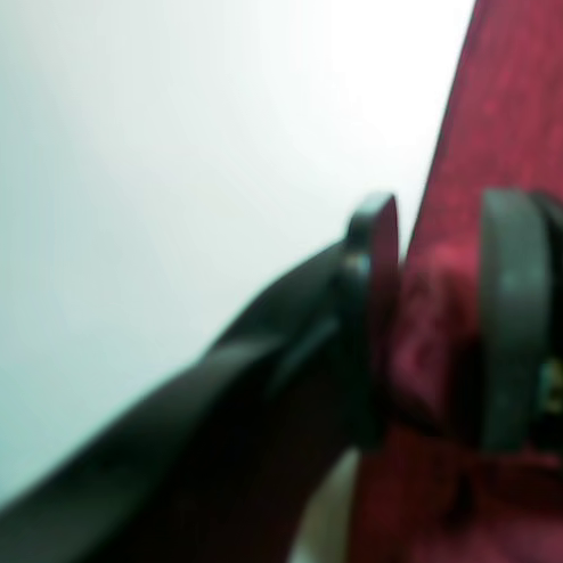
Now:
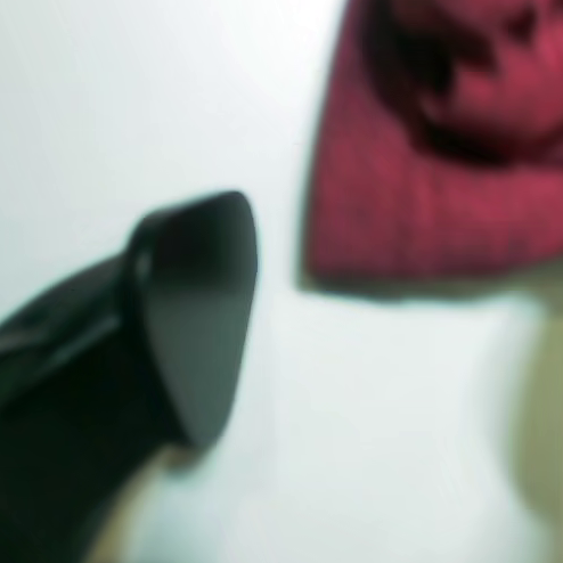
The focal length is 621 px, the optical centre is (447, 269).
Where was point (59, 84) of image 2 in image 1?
[357, 17]
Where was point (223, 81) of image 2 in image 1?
[451, 21]
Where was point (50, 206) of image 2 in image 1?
[346, 88]
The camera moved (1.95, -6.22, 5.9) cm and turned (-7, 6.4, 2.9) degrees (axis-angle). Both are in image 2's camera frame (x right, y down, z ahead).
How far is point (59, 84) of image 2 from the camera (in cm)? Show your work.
In image 1: (357, 17)
Lens distortion: small
Corrected for the turn = (357, 17) rotated by (7, -6.4, -2.9) degrees = (261, -77)
Shift in x = 261 - 59 = 202 px
Pixels from centre = 261 - 447 = -186 px
Depth = (focal length * move right - pixels from centre * move ahead) / shift = (621 * 1.95 - (-186) * 5.9) / 202 = (1210.95 - (-1097.4)) / 202 = 2308.35 / 202 = 11.4 cm
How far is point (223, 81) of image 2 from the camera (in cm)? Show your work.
In image 1: (451, 21)
Lens distortion: small
Corrected for the turn = (451, 21) rotated by (7, -6.4, -2.9) degrees = (364, -72)
Shift in y = -72 - 81 = -153 px
Pixels from centre = -72 - 269 = -341 px
Depth = (focal length * move down - pixels from centre * move ahead) / shift = (621 * (-6.22) - (-341) * 5.9) / (-153) = (-3862.62 - (-2011.9)) / (-153) = -1850.72 / (-153) = 12.1 cm
